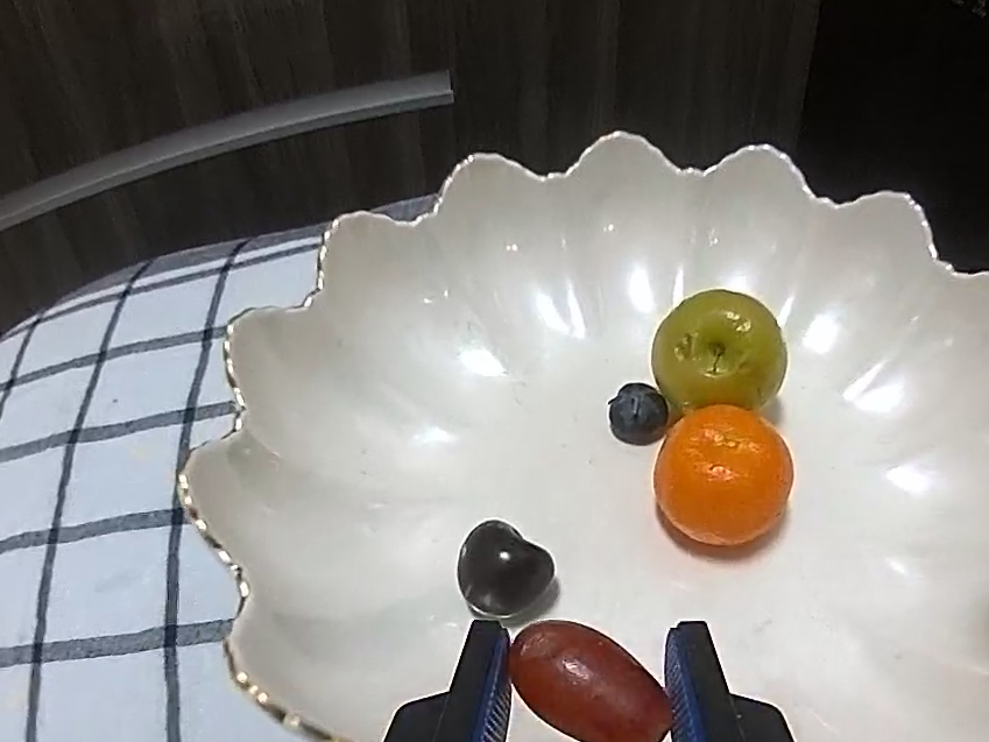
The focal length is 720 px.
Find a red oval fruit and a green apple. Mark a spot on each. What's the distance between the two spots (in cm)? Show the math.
Red oval fruit: at (572, 675), depth ≈ 11.1 cm
Green apple: at (721, 348), depth ≈ 23.4 cm
Difference across the image ≈ 8.6 cm
Depth difference = 23.4 - 11.1 = 12.3 cm
Distance = √(difference across the image² + depth difference²) = √(8.6² + 12.3²) = 15.0 cm
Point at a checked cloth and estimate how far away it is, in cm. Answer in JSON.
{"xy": [15, 669], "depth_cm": 19.3}
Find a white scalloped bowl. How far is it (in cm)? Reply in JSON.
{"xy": [922, 595], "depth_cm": 21.2}
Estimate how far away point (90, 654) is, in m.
0.203
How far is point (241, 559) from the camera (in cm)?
16.8
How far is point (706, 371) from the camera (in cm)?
23.4
